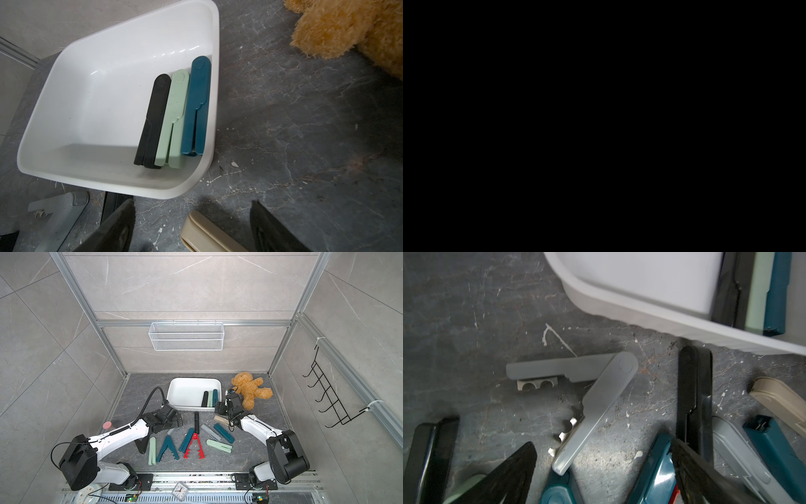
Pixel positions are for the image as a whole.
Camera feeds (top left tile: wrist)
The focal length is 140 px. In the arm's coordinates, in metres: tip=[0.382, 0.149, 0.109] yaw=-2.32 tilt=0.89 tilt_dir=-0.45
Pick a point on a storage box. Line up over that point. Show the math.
Storage box: pixel (87, 98)
Going straight down, the gripper lands at: (221, 196)
Error right in the image ≈ -0.294 m
Error up in the image ≈ 0.187 m
Image right, in the arm's axes = (cos(yaw), sin(yaw)) = (cos(-2.32), sin(-2.32)) = (-0.681, -0.732)
Image up, in the arm's axes = (-sin(yaw), cos(yaw)) = (0.732, -0.681)
Move = error right × image right + error up × image up = -0.294 × (-0.681, -0.732) + 0.187 × (0.732, -0.681) = (0.337, 0.088) m
New position = tip + move = (0.382, 0.149) + (0.337, 0.088) = (0.719, 0.237) m
Distance to move = √(0.337² + 0.088²) = 0.348 m
Lined up to begin with (within 0.02 m)? 0.348 ≥ 0.02, so no
